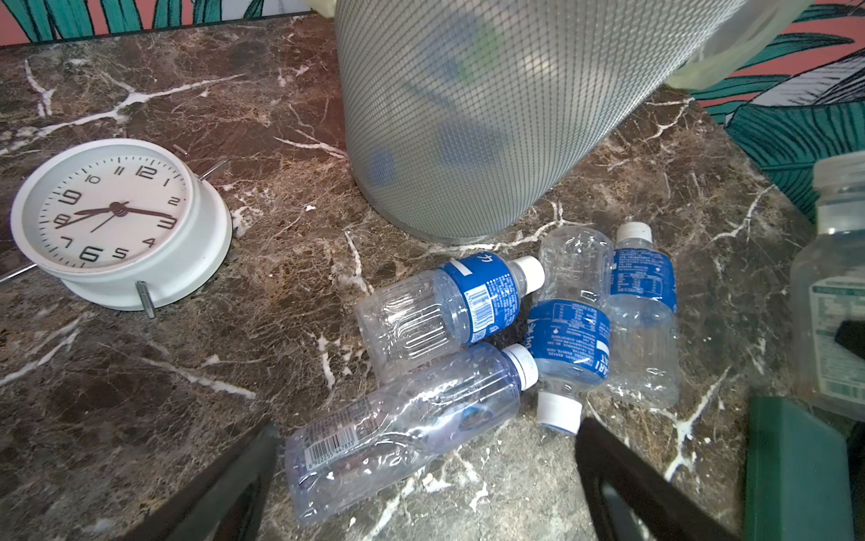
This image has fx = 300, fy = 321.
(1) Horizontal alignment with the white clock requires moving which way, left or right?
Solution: left
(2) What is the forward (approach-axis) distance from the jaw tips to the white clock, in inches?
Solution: 5.6
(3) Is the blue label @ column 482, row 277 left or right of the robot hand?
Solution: right
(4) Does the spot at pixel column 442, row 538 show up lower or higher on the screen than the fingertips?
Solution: lower
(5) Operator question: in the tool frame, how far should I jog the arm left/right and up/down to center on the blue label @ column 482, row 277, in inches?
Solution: 1.8 to the right, 1.1 down
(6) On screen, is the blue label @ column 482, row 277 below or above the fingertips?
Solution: above
